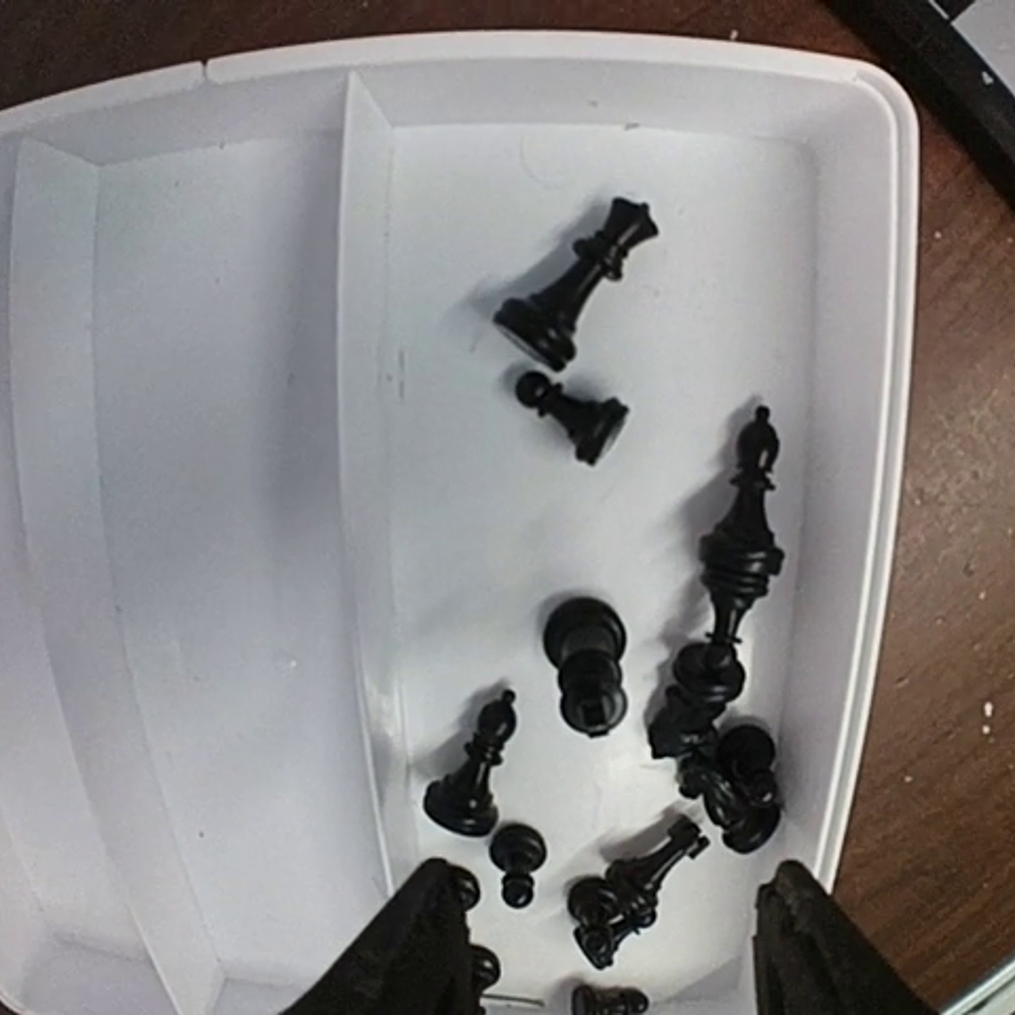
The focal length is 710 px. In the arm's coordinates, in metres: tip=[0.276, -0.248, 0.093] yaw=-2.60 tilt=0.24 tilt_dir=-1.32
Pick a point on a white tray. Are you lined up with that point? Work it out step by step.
White tray: pixel (244, 523)
Where the gripper would land: (590, 676)
Gap right in the image ~ -0.083 m
Gap up in the image ~ 0.040 m
Image right, in the arm's axes = (cos(yaw), sin(yaw)) = (cos(-2.60), sin(-2.60)) = (-0.857, -0.516)
Image up, in the arm's axes = (-sin(yaw), cos(yaw)) = (0.516, -0.857)
Move = gap right * image right + gap up * image up = -0.083 * (-0.857, -0.516) + 0.040 * (0.516, -0.857) = (0.092, 0.009) m
Target = tip + move = (0.276, -0.248) + (0.092, 0.009) = (0.368, -0.239) m
Length of the move = sqrt(0.092**2 + 0.009**2) = 0.092 m
Lined up (within 0.02 m)? 0.092 >= 0.02, so no
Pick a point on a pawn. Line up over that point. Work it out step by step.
Pawn: pixel (593, 423)
Where the gripper would land: (590, 676)
Gap right in the image ~ 0.000 m
Gap up in the image ~ 0.063 m
Image right, in the arm's axes = (cos(yaw), sin(yaw)) = (cos(-2.60), sin(-2.60)) = (-0.857, -0.516)
Image up, in the arm's axes = (-sin(yaw), cos(yaw)) = (0.516, -0.857)
Move = gap right * image right + gap up * image up = 0.000 * (-0.857, -0.516) + 0.063 * (0.516, -0.857) = (0.033, -0.054) m
Target = tip + move = (0.276, -0.248) + (0.033, -0.054) = (0.309, -0.302) m
Length of the move = sqrt(0.033**2 + (-0.054)**2) = 0.063 m
Lined up to begin with (within 0.02 m)? 0.063 >= 0.02, so no
